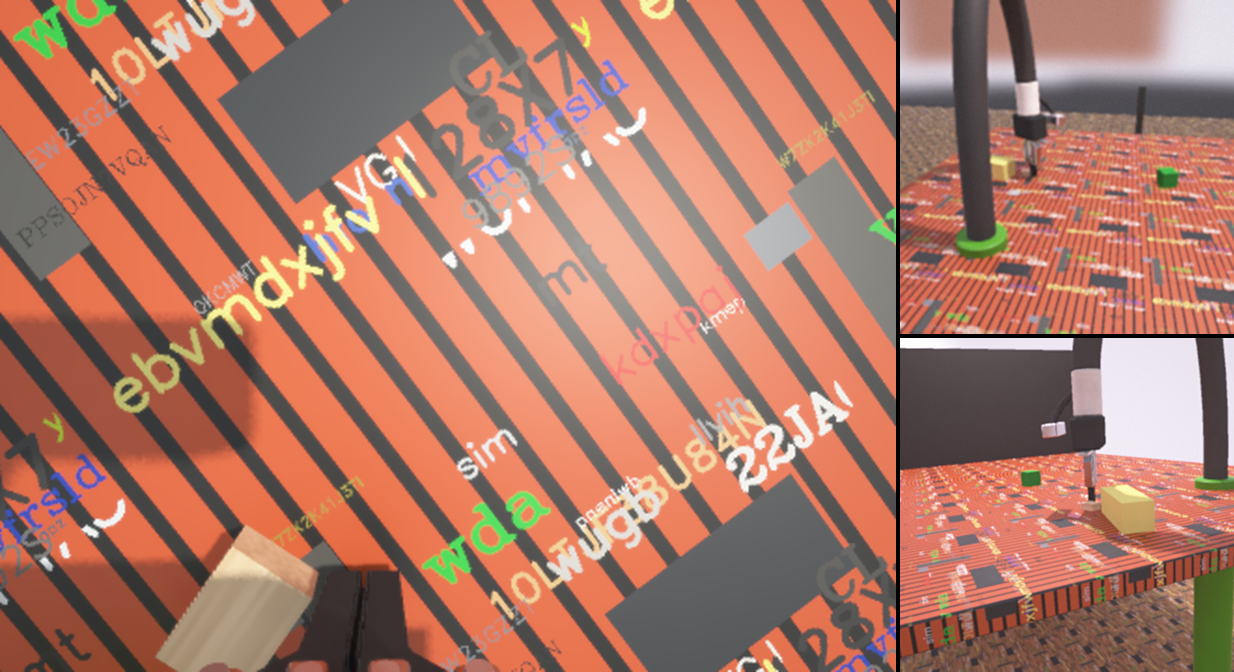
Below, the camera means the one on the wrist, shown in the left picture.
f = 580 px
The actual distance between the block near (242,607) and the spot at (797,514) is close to 13.4 cm.
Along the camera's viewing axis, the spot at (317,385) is 13.4 cm out.
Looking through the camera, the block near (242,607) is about 12.1 cm away.
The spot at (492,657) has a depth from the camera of 14.2 cm.
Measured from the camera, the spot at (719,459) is 14.6 cm away.
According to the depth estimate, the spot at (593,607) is 14.4 cm from the camera.
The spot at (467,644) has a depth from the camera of 14.1 cm.
